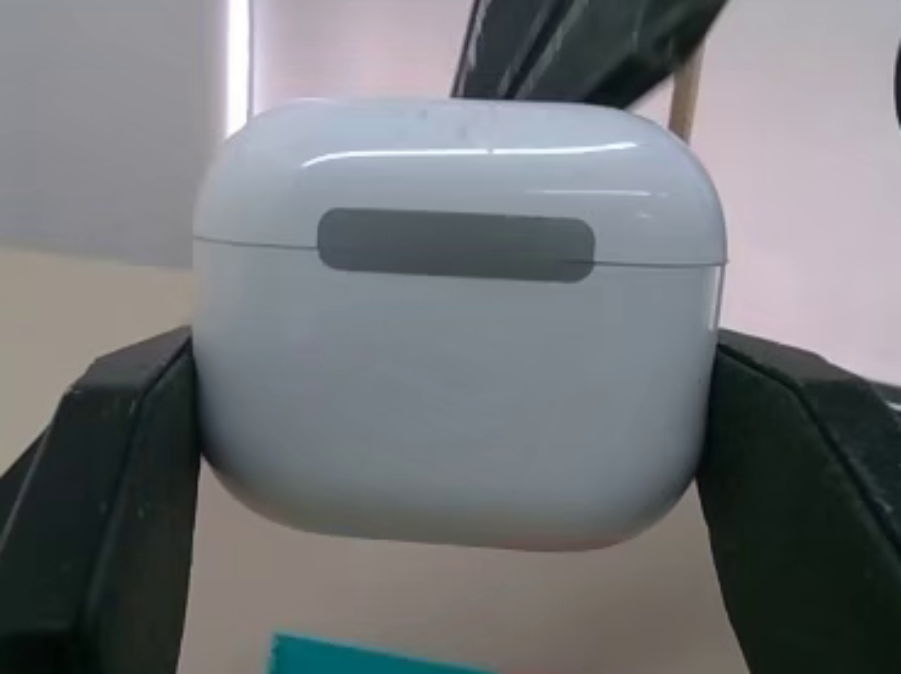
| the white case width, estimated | 4.8 centimetres. |
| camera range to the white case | 8.7 centimetres. |
